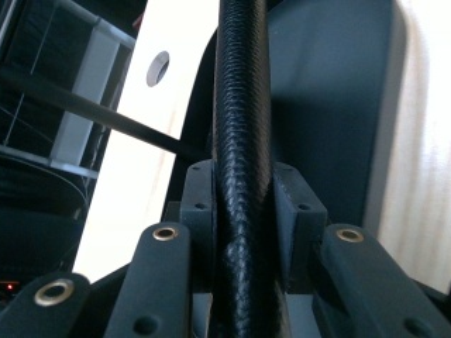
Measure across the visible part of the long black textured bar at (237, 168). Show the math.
Physical span ≈ 1.7 cm
Opposite edges: (217, 168), (271, 168)
Apparent span = 271 - 217 = 54 px
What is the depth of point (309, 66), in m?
0.223
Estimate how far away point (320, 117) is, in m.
0.205
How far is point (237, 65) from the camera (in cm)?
12.5
